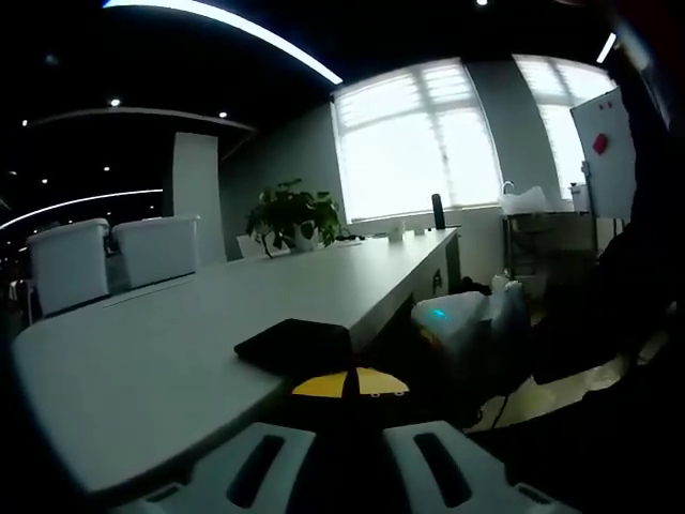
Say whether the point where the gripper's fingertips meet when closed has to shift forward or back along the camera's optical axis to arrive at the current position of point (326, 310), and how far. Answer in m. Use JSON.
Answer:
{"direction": "forward", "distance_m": 0.055}

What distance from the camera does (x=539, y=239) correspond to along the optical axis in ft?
4.546

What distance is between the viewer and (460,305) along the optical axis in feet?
0.436

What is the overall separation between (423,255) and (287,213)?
2.211 ft

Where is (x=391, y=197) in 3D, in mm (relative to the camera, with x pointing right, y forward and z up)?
(439, 2289, 666)

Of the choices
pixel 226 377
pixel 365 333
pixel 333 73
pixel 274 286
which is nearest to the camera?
pixel 226 377

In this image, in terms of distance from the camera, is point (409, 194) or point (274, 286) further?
point (409, 194)

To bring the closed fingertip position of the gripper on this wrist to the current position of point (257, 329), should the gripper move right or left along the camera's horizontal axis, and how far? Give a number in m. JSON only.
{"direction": "left", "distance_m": 0.064}

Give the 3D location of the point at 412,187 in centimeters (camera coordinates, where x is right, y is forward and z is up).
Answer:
(64.4, 215.9, 74.4)

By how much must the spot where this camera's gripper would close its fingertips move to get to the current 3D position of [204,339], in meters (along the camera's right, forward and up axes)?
(-0.107, 0.013, -0.010)

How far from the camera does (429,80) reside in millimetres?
1793

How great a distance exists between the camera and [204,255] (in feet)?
8.356

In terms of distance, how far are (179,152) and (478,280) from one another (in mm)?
3900

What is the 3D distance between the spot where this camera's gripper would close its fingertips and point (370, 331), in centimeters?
4.2

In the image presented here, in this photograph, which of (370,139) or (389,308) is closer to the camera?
(389,308)

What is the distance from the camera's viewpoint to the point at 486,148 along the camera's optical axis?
1707mm

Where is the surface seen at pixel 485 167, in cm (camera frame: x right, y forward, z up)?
(131.5, 175.7, 90.1)

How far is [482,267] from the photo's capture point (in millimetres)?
1899

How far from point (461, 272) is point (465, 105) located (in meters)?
1.756

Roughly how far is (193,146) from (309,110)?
172.8cm

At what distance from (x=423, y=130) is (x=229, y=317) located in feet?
8.022

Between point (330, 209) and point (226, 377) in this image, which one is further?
point (330, 209)

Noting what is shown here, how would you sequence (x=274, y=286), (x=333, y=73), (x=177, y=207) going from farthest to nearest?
(x=177, y=207)
(x=333, y=73)
(x=274, y=286)

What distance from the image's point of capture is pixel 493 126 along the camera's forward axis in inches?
63.25

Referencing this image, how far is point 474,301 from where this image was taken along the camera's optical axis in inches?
5.23

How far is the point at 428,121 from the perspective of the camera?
1.927 metres

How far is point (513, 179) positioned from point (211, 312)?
2.385 meters
